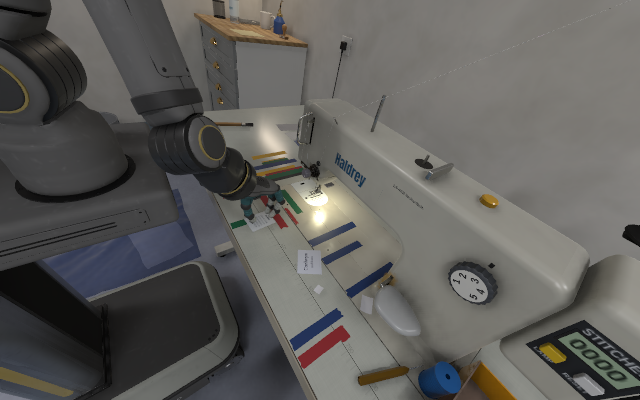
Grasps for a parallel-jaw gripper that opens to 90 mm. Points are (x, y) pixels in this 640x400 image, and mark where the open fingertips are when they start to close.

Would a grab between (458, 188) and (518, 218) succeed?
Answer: Yes

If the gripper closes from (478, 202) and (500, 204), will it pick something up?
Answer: Yes

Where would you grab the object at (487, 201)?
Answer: [[470, 191], [506, 213]]

